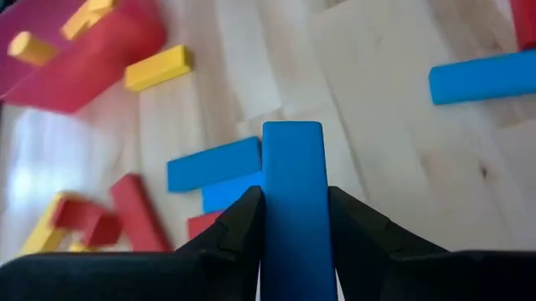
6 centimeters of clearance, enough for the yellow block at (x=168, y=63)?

Yep.

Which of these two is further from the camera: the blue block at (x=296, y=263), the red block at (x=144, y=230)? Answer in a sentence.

The red block lies farther out.

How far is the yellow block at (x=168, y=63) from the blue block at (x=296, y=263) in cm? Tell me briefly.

About 25.5 centimeters.

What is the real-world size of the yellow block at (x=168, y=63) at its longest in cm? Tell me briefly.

8.1 centimeters end to end.

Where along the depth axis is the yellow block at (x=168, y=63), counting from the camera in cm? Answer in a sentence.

The depth is 27.8 centimeters.

